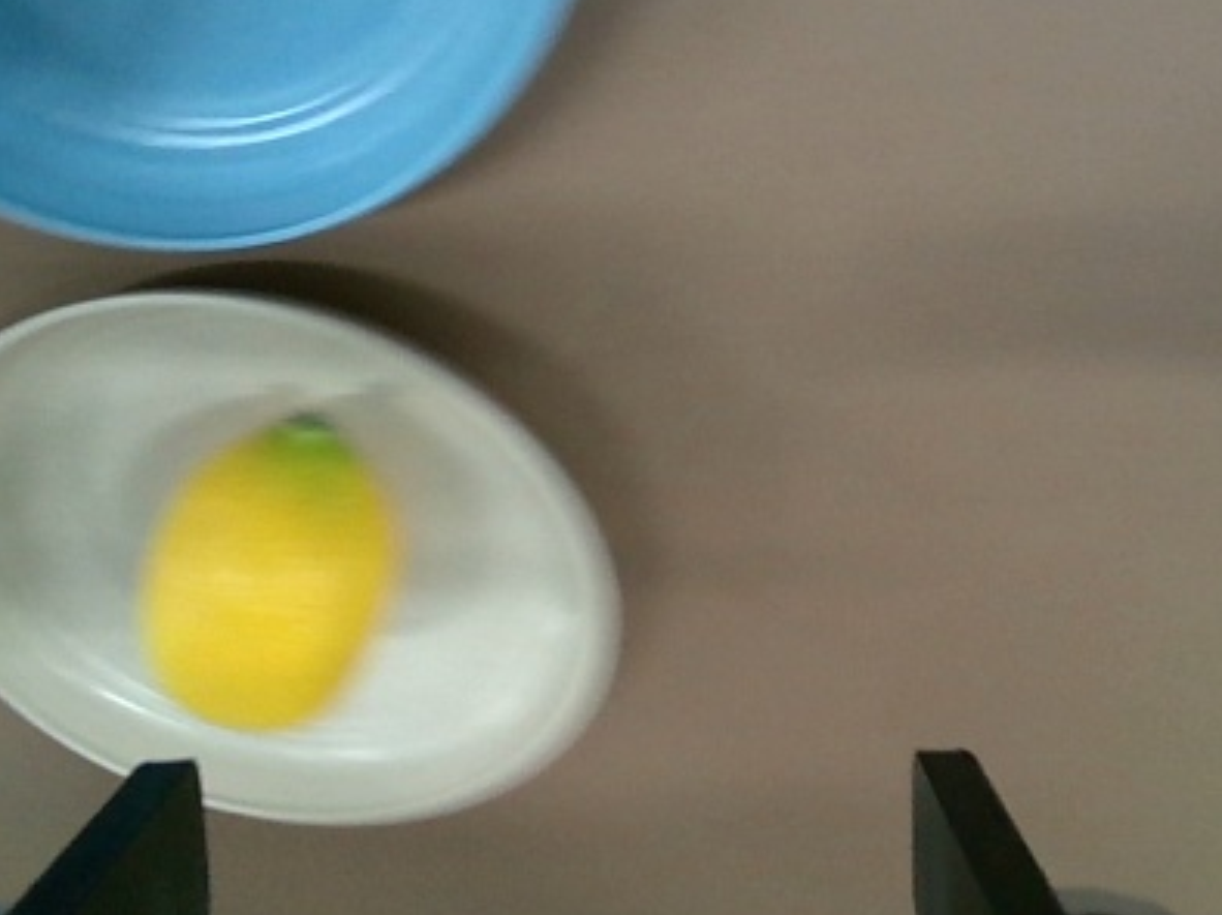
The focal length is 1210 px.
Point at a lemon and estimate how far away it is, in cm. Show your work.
Position in the image: (271, 578)
Edge pixels: (190, 712), (347, 445)
Span in pixels = √((347 − 190)² + (712 − 445)²) = 310 px
Actual span ≈ 8.4 cm
Depth = focal length × actual span ÷ span in pixels = 1210 × 8.4 ÷ 310 = 32.8 cm
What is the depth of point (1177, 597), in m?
0.342
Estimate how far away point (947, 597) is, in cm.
35.0
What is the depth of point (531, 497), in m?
0.325
